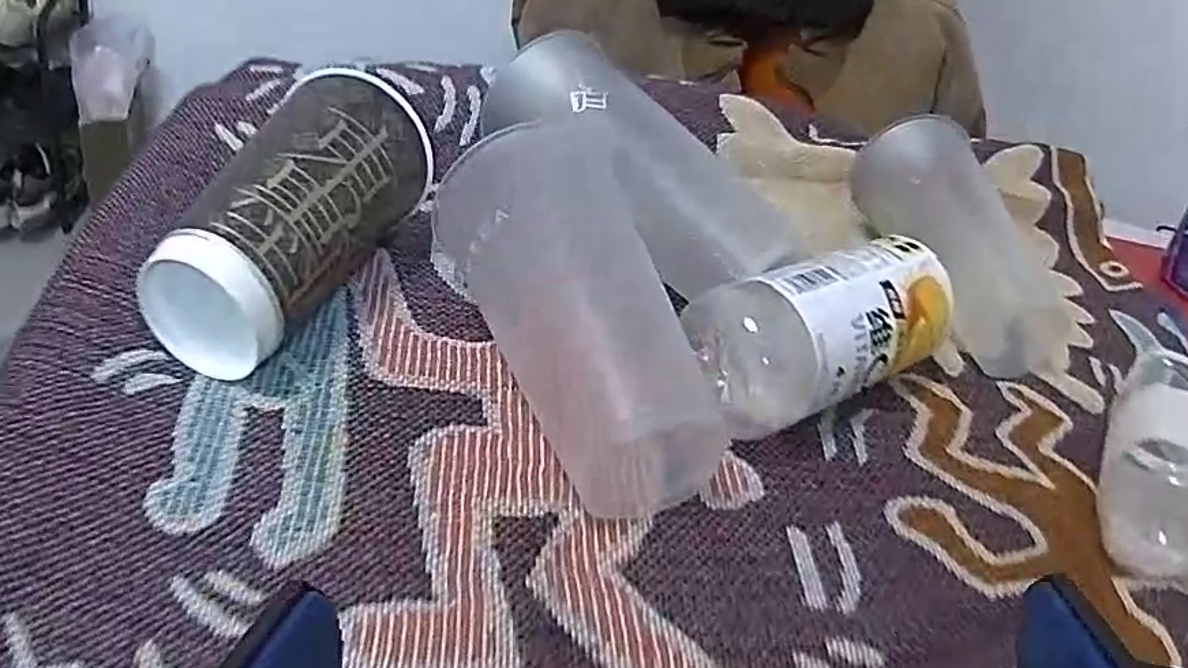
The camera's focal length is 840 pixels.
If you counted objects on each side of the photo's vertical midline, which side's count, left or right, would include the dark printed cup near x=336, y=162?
Left.
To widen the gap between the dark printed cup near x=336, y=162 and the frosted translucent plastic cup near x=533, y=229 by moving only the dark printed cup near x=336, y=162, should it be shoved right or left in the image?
Left.
